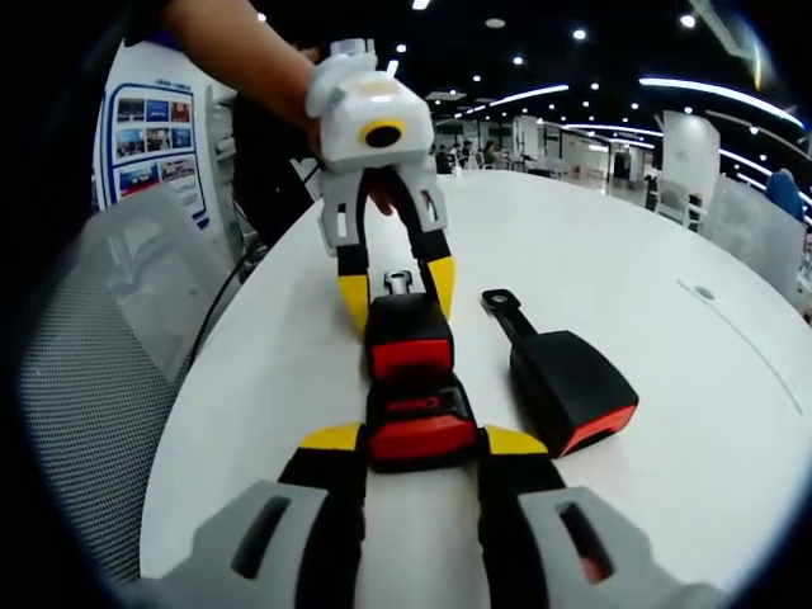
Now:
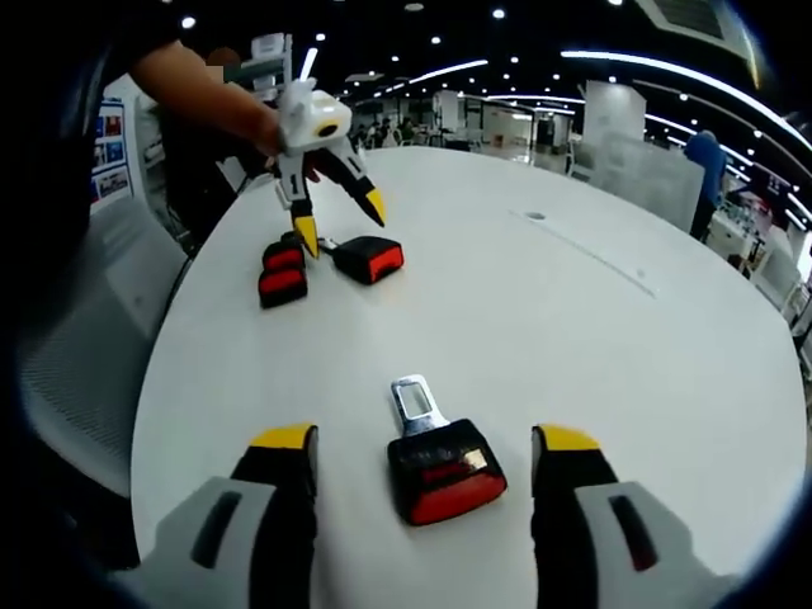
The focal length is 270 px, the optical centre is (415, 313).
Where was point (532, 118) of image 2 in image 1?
[608, 150]
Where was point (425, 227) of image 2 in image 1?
[611, 299]
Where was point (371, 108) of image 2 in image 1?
[451, 129]
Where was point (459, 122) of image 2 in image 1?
[539, 150]
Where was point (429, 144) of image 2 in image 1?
[512, 169]
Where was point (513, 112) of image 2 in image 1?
[589, 142]
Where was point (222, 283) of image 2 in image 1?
[282, 353]
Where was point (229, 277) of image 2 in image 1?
[294, 341]
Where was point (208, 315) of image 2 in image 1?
[252, 429]
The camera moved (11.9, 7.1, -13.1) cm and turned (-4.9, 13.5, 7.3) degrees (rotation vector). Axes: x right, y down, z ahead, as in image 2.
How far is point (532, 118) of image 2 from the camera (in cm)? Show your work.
In image 1: (608, 150)
Lens distortion: too large to triangulate
Depth ≈ 449.7 cm
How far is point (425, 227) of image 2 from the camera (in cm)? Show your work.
In image 1: (611, 299)
Lens distortion: too large to triangulate
Depth ≈ 38.2 cm
